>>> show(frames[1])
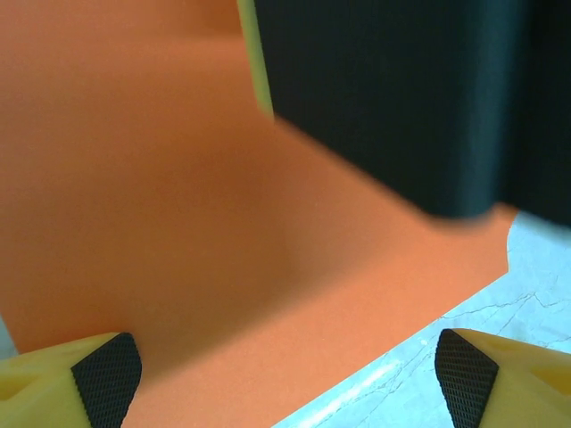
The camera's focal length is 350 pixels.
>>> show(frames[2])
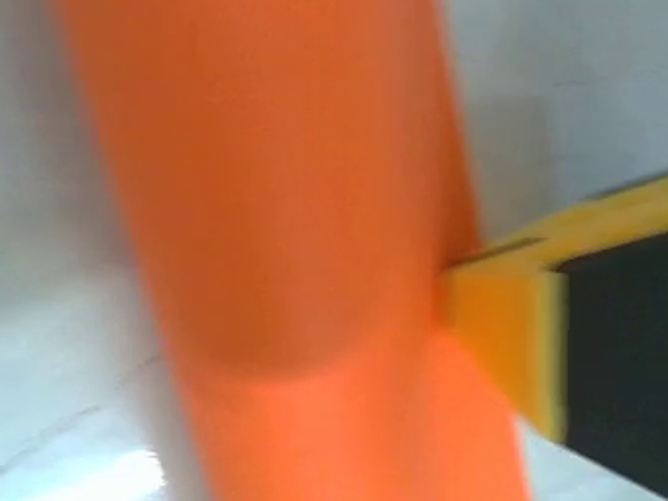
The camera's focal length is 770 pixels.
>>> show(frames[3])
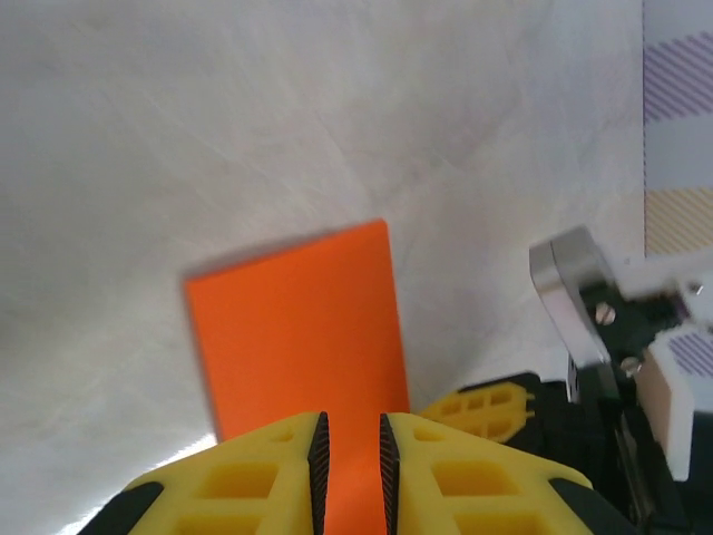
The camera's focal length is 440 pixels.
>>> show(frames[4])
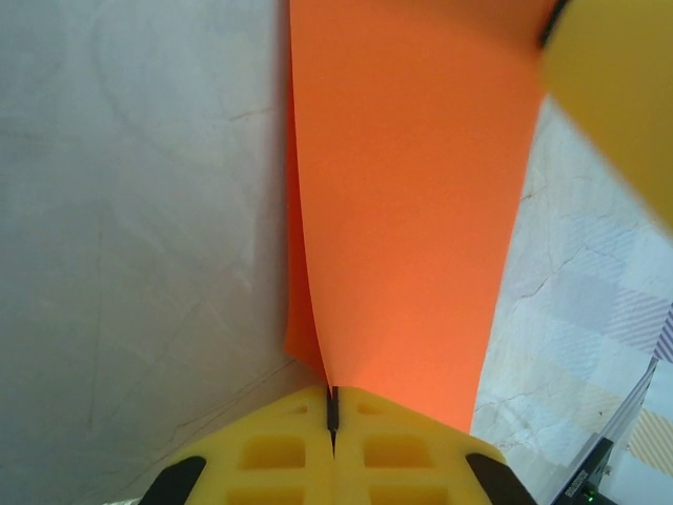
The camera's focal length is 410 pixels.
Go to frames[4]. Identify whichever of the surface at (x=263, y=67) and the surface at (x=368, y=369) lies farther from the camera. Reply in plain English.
Of the surface at (x=263, y=67) and the surface at (x=368, y=369), the one sitting further away is the surface at (x=368, y=369).
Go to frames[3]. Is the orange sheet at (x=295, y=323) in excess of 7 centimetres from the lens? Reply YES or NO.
YES
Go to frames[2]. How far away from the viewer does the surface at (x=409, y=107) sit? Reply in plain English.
The distance from the camera to the surface at (x=409, y=107) is 14.7 centimetres.
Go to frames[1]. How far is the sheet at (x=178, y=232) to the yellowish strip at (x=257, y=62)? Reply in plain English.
Taking depth into account, the sheet at (x=178, y=232) and the yellowish strip at (x=257, y=62) are 5.5 centimetres apart.
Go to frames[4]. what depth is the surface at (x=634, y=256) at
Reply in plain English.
The distance between the camera and the surface at (x=634, y=256) comes out to 28.9 centimetres.
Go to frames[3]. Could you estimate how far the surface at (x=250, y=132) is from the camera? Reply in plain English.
The distance from the camera to the surface at (x=250, y=132) is 14.3 centimetres.
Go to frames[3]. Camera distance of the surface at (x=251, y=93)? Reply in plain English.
The camera sees the surface at (x=251, y=93) at a depth of 14.3 centimetres.
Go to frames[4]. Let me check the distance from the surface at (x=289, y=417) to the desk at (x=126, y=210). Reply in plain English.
A straight line from the surface at (x=289, y=417) to the desk at (x=126, y=210) would be 4.5 centimetres long.
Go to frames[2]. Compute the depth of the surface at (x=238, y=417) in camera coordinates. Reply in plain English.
Measured from the camera, the surface at (x=238, y=417) is 13.1 centimetres away.
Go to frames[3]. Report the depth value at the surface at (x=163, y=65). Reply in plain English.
The surface at (x=163, y=65) lies at roughly 12.2 centimetres from the camera.
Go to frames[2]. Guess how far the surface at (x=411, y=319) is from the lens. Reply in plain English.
The surface at (x=411, y=319) has a depth from the camera of 15.5 centimetres.
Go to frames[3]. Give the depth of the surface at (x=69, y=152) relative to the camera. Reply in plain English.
The surface at (x=69, y=152) lies at roughly 10.8 centimetres from the camera.
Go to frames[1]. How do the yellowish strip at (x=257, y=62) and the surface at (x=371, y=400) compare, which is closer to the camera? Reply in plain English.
From the camera's viewpoint, the closer of the yellowish strip at (x=257, y=62) and the surface at (x=371, y=400) is the yellowish strip at (x=257, y=62).
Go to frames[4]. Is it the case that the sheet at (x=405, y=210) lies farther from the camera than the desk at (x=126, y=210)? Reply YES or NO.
YES
